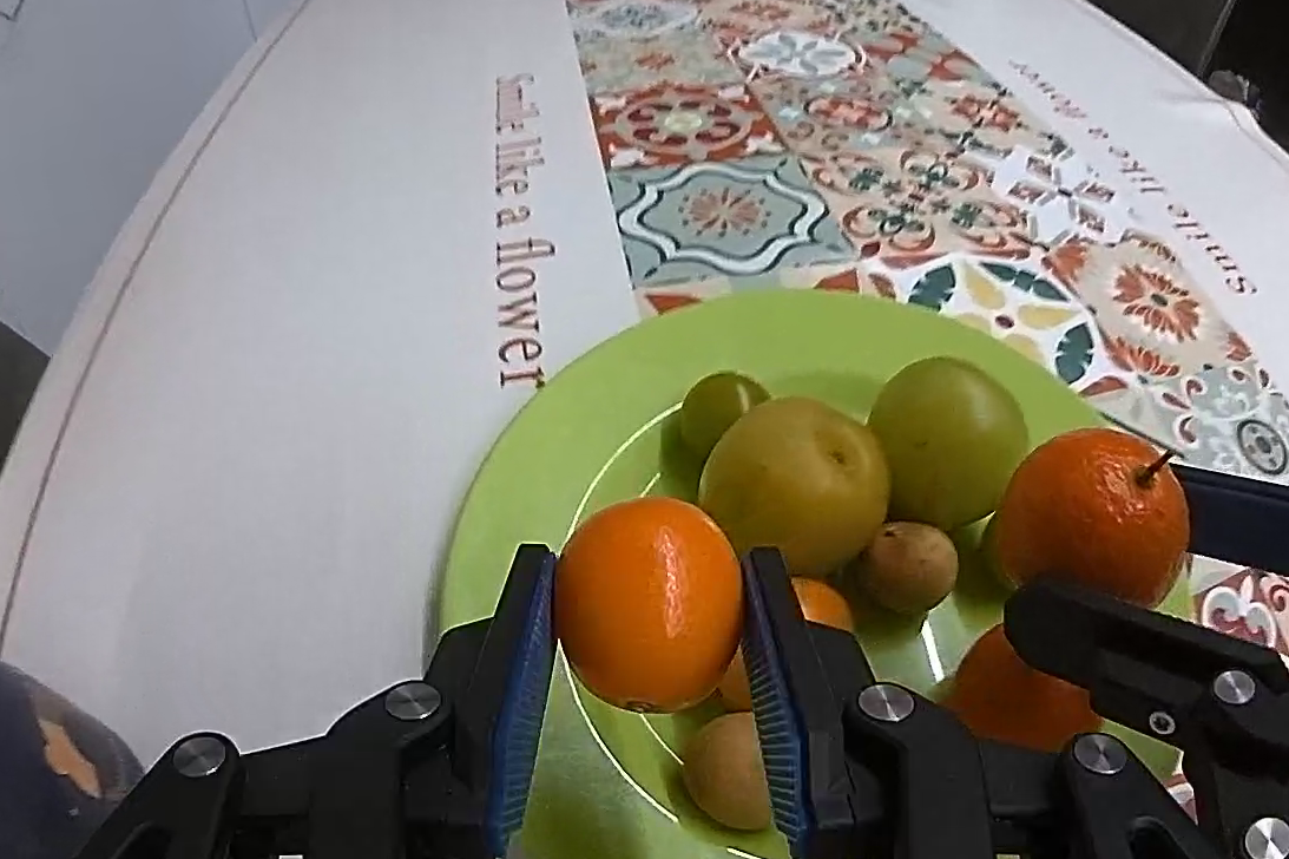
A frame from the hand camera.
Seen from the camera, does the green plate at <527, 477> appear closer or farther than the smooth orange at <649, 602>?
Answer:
Farther
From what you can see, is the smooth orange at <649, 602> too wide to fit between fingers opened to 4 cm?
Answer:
No
